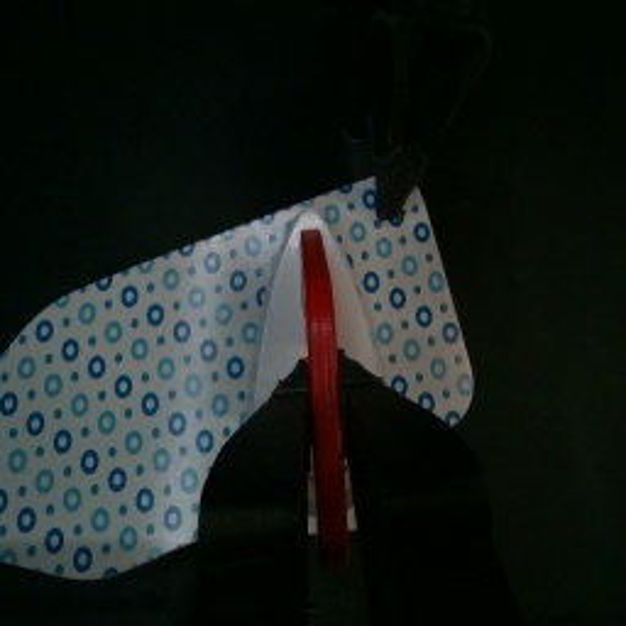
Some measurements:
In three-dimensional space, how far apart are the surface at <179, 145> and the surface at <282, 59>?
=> 8.1cm
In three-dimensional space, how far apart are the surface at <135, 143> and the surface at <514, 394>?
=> 26.5cm
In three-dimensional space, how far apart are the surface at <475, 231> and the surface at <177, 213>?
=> 18.9cm
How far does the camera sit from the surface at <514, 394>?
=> 23.4cm
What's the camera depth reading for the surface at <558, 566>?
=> 22.3cm
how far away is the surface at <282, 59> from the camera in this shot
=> 25.7cm
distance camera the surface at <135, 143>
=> 24.2cm
